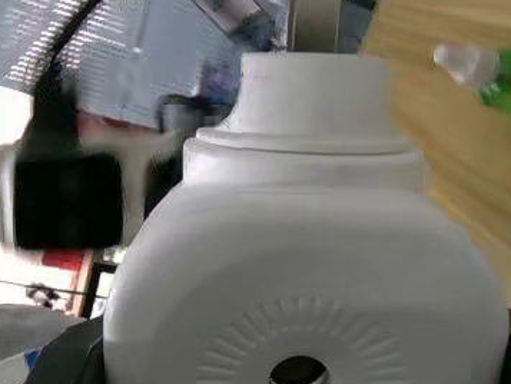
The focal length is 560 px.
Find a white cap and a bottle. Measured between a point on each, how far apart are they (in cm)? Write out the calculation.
White cap: at (473, 65), depth ≈ 36.8 cm
Bottle: at (507, 79), depth ≈ 37.4 cm
Offset across the image ≈ 2.7 cm
Depth offset = 37.4 − 36.8 = 0.6 cm
Distance = √(offset across the image² + depth offset²) = √(2.7² + 0.6²) = 2.8 cm
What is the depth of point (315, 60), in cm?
7.1
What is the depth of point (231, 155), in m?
0.08
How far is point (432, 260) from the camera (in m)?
0.07
